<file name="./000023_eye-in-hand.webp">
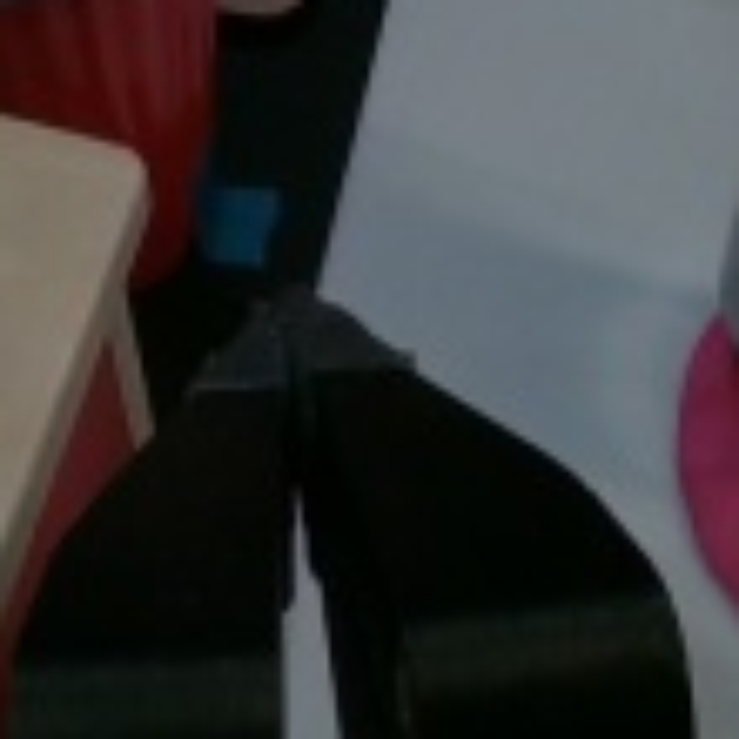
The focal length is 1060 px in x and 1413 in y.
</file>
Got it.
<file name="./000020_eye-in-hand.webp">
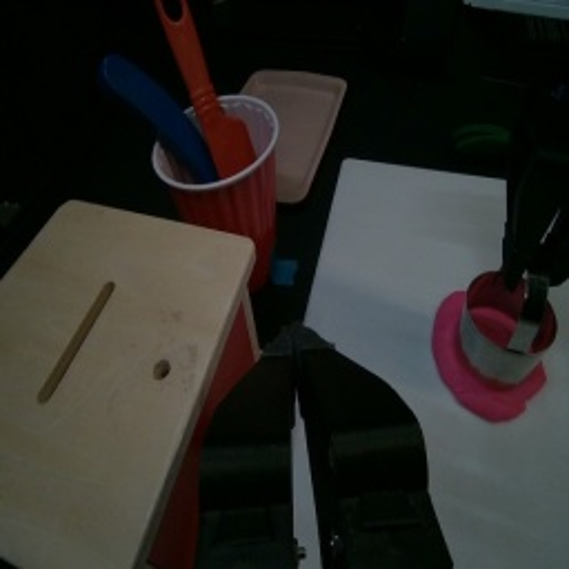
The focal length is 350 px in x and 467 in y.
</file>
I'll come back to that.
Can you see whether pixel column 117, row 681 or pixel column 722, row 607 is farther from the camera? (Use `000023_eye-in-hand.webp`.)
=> Pixel column 722, row 607, by depth.
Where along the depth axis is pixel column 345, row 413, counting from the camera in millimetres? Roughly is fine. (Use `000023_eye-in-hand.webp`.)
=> Its depth is about 109 millimeters.
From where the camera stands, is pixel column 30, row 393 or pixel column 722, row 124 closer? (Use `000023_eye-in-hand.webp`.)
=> Pixel column 30, row 393 is closer.
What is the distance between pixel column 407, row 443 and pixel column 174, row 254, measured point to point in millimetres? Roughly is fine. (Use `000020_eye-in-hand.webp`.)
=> Around 163 millimeters, point to point.
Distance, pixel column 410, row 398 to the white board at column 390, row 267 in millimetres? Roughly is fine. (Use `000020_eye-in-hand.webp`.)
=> Around 97 millimeters, point to point.
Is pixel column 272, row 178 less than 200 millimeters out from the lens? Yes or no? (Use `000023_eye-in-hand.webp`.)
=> no
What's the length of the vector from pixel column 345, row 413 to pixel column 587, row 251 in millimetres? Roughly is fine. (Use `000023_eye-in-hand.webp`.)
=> Straight line: 222 millimeters.
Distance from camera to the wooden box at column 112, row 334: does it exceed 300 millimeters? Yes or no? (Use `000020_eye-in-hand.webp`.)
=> no
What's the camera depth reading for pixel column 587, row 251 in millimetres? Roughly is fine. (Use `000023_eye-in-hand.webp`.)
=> Roughly 319 millimeters.
